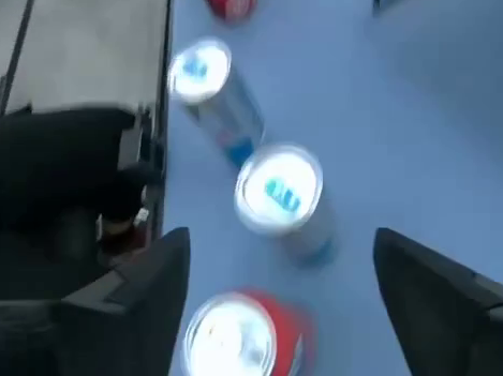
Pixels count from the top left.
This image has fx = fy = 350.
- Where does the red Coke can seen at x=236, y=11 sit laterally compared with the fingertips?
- 3.2 cm to the left.
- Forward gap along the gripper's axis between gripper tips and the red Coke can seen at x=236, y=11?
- 39.8 cm.
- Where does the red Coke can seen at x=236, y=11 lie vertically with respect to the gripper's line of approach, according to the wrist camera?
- 11.0 cm up.
